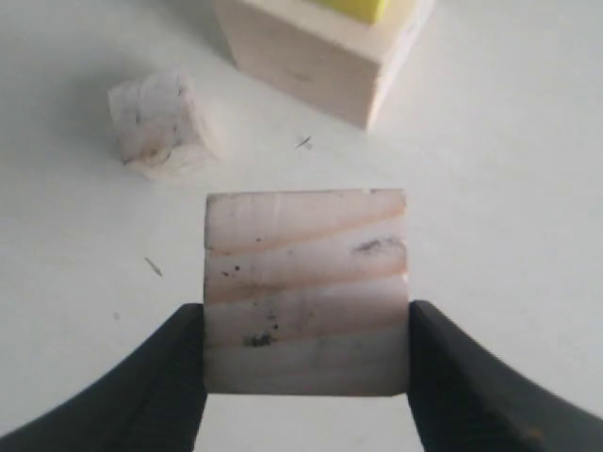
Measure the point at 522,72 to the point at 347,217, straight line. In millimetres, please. 188 mm
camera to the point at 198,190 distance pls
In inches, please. Maybe 10.2 in.
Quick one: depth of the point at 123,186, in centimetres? Looks like 26.3 cm.
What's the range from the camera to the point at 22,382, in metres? 0.256 m, roughly.
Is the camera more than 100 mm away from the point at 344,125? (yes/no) Yes
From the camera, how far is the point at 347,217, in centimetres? It's 10.9 cm away.
